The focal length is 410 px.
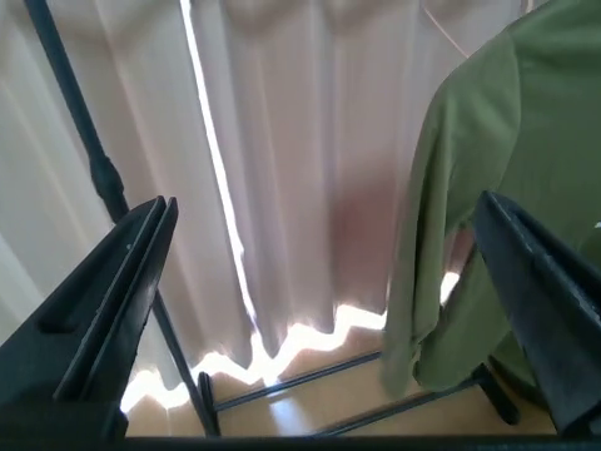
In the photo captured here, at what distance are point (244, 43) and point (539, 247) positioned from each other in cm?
61.4

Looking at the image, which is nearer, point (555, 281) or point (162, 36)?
point (555, 281)

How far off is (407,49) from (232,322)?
73.6 cm

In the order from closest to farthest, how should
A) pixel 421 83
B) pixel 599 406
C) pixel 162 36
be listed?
pixel 599 406, pixel 162 36, pixel 421 83

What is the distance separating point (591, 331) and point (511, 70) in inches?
9.99

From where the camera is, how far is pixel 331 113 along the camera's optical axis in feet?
2.576

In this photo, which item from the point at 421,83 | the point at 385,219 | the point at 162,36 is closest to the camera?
the point at 162,36

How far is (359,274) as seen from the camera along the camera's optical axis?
3.700ft

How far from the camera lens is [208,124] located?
67.2 centimetres

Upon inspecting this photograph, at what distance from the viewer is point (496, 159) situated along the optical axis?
0.317 meters

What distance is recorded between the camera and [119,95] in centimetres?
64.5

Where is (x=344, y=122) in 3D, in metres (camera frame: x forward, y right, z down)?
(0.822, 0.086, -0.207)

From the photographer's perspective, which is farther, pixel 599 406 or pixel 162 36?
pixel 162 36

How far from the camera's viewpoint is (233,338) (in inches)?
42.54

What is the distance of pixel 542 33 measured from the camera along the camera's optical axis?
277mm

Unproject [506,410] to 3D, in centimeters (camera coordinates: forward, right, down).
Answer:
(104.1, 52.4, 47.2)

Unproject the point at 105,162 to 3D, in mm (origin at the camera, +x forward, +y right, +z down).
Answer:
(485, -236, -76)

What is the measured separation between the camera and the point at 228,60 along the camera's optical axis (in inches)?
23.71

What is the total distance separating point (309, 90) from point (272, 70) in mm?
79

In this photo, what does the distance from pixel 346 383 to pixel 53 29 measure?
1.037 metres

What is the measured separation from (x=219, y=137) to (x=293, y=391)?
0.750 m

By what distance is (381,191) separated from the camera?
37.57 inches

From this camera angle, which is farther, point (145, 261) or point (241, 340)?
point (241, 340)
